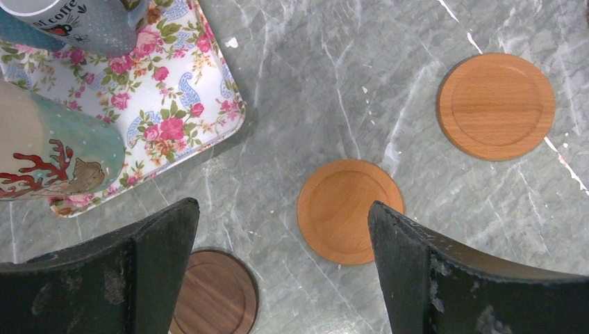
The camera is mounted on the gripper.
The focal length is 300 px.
If you want to line up with the floral tray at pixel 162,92, is it a left or a right move?
left
How far must the jaws travel forward to reach the level of the smooth wooden coaster at pixel 496,97 (cm)?
12
If you want to line up with the smooth wooden coaster at pixel 496,97, is it a left or a right move?
right
How far must the jaws travel forward to reach the level of the floral tray (cm)?
16
